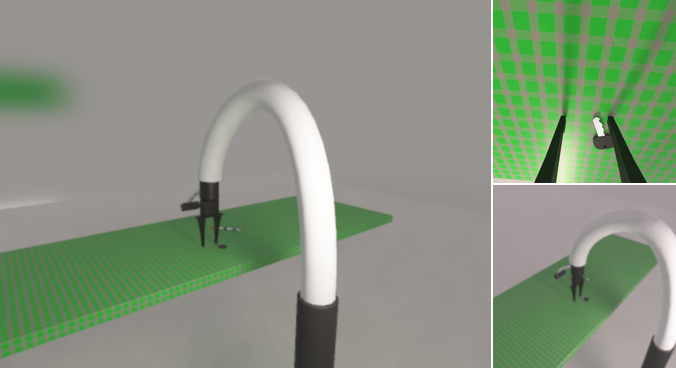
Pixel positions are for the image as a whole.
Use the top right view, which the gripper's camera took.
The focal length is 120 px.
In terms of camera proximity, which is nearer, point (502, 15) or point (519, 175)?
point (502, 15)

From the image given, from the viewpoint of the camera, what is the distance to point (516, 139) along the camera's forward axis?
158mm

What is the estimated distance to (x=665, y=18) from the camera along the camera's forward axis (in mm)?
85

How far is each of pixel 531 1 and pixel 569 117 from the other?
106 millimetres

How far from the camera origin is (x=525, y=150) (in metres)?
0.17

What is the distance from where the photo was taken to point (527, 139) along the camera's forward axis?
158 millimetres

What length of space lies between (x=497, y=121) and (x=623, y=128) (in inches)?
5.76

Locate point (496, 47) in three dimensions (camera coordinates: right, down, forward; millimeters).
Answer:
(-70, -35, 95)

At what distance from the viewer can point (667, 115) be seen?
0.13m

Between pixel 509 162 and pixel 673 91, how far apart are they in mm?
242

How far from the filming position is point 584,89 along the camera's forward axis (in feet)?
0.38

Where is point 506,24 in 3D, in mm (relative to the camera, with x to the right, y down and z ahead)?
(-57, -48, 86)

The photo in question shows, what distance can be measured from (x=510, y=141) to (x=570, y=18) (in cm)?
16.8

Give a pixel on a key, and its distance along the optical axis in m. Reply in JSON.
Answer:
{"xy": [601, 137], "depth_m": 0.148}

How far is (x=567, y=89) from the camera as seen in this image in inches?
4.55

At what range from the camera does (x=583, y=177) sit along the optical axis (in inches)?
8.37
